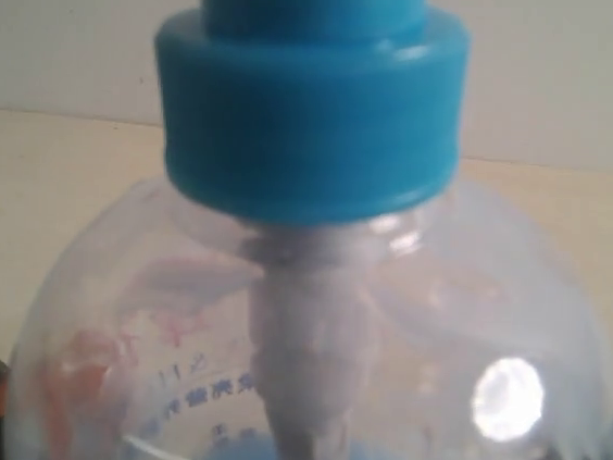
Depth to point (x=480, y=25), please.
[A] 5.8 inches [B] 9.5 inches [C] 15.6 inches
C
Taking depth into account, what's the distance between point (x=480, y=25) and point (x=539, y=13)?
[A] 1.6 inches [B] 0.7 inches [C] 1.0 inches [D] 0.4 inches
A
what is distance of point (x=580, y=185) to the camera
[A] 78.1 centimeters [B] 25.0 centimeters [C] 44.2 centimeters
C
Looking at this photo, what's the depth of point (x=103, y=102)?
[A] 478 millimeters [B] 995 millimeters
A
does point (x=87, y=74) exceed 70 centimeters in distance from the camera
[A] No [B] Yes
A
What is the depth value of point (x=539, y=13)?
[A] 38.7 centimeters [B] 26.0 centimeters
A
